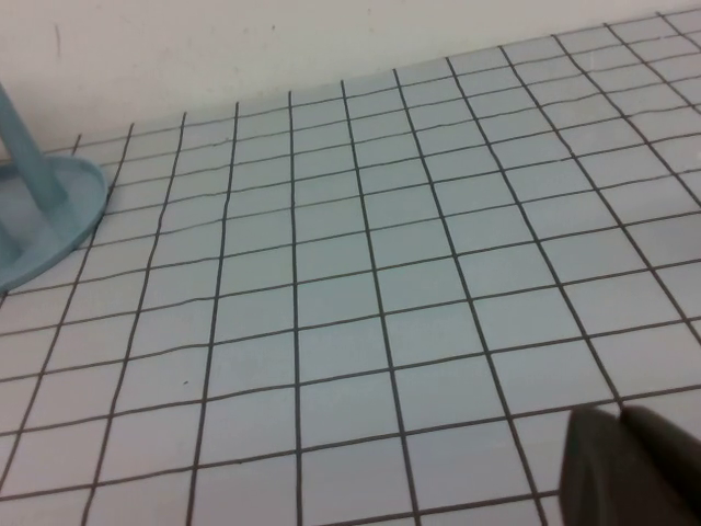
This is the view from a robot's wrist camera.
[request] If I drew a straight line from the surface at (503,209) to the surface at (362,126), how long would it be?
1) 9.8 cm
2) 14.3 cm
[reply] 2)
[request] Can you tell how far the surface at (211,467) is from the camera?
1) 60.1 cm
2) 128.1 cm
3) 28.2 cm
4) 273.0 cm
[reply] 3)
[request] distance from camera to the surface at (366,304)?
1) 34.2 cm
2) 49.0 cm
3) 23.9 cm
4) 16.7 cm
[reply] 1)
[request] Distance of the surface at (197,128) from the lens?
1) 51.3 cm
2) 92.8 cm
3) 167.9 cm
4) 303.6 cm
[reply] 1)
